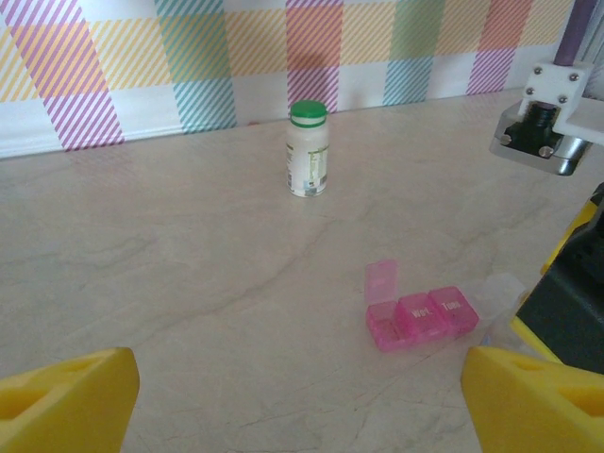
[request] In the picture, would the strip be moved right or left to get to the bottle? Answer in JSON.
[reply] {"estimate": "left"}
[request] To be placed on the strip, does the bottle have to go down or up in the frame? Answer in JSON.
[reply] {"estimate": "down"}
